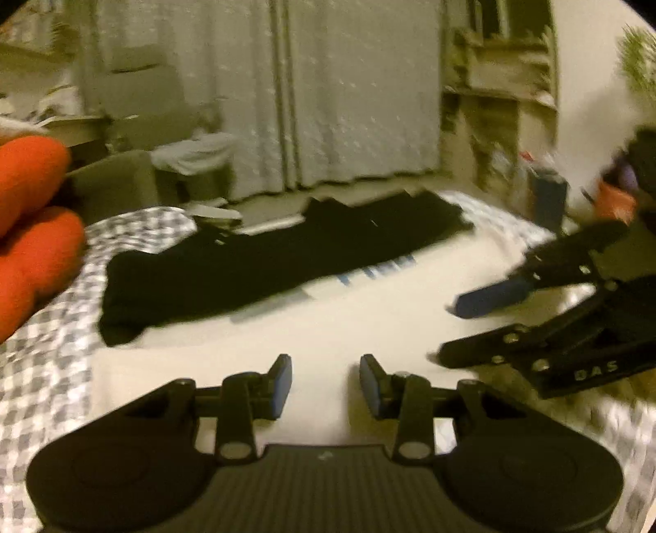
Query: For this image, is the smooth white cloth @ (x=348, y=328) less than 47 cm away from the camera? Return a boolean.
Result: true
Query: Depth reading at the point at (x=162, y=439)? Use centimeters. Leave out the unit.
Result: 5.7
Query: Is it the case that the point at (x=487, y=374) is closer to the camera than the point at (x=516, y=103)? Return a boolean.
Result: true
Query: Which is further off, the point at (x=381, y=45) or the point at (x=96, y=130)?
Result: point at (x=381, y=45)
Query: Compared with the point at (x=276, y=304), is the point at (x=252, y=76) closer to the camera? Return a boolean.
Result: false
